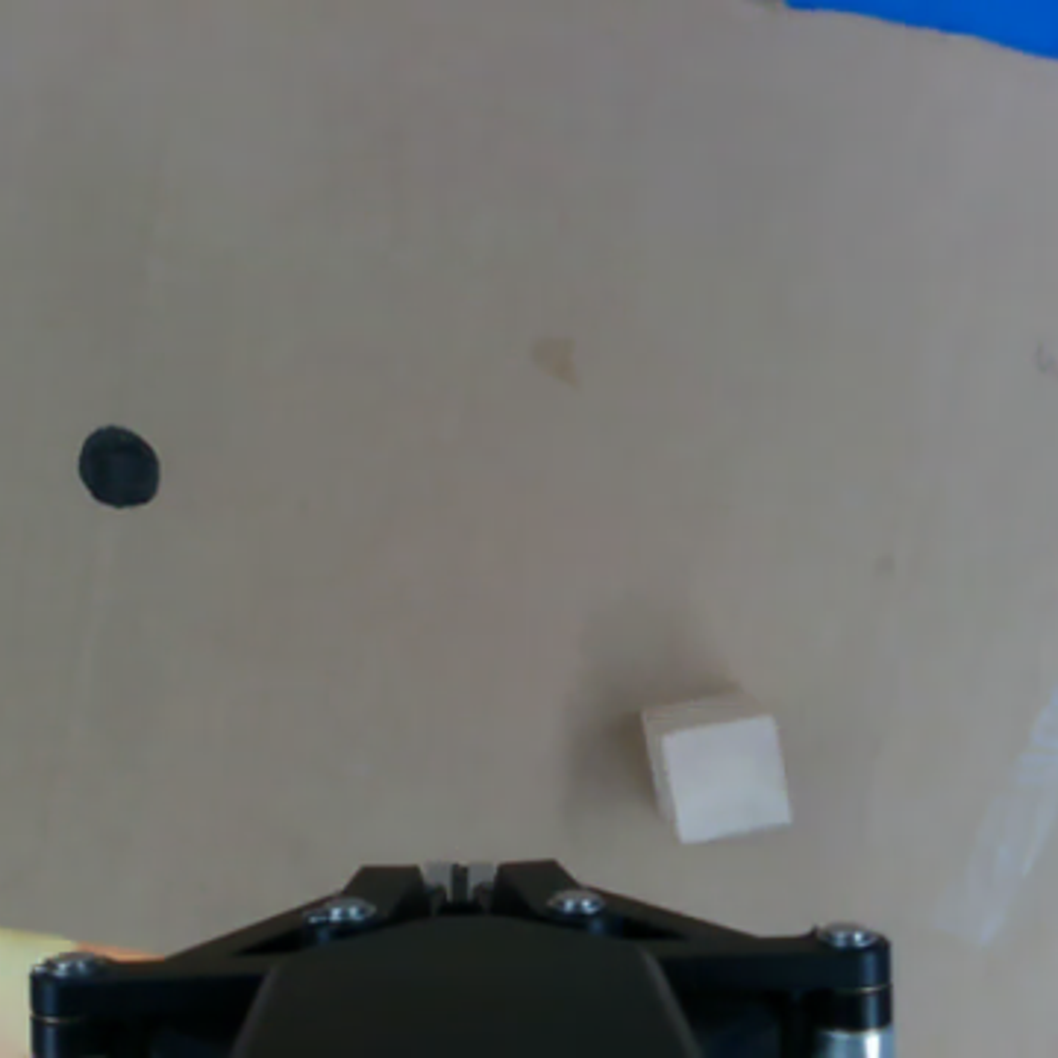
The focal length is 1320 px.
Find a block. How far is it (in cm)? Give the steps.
Location: (715, 759)
Edge pixels: (653, 780), (780, 754)
Size in pixels = √((780 − 653)² + (780 − 754)²) = 130 px
Real size ≈ 3.4 cm
Distance from the camera = focal length × real size / size in pixels = 1320 × 3.4 / 130 = 34.5 cm
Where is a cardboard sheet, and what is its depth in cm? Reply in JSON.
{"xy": [645, 327], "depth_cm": 36.7}
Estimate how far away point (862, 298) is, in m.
0.369
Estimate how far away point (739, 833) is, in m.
0.347
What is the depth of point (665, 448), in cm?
37.0
